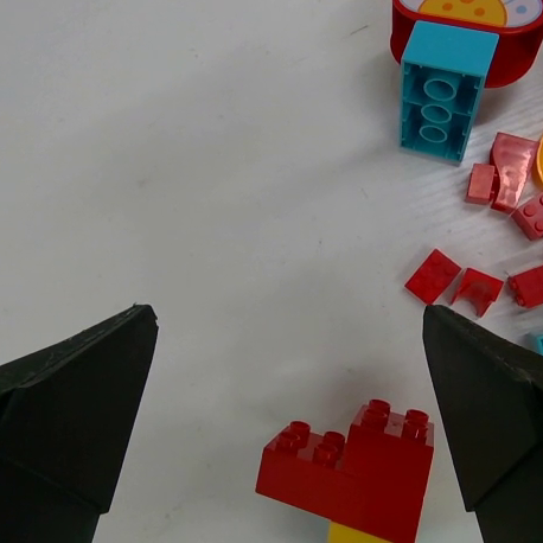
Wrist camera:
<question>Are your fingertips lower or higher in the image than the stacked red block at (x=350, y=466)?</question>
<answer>higher</answer>
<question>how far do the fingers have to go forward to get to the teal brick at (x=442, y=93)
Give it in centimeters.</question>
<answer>around 8.7cm</answer>
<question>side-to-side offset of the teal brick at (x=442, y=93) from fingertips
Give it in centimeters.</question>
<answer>right: 6.2cm</answer>
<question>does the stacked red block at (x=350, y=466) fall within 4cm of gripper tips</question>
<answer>no</answer>
